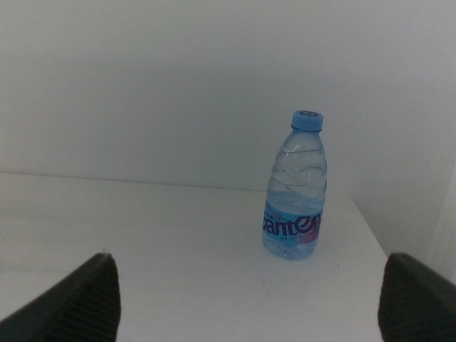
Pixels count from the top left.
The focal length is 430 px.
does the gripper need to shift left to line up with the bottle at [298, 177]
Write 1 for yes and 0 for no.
0

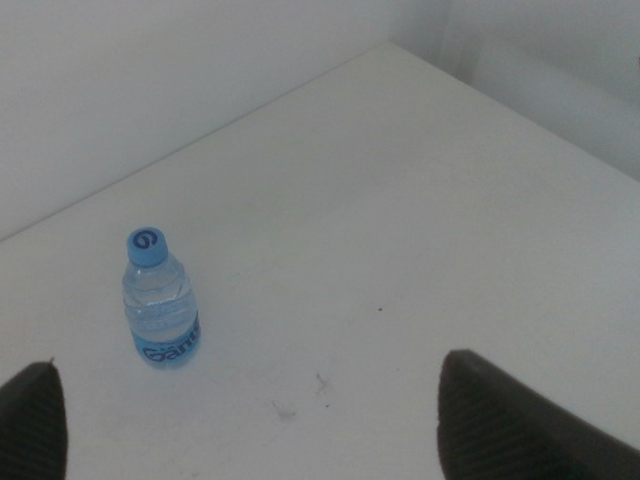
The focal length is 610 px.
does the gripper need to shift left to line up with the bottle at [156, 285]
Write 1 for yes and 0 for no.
1

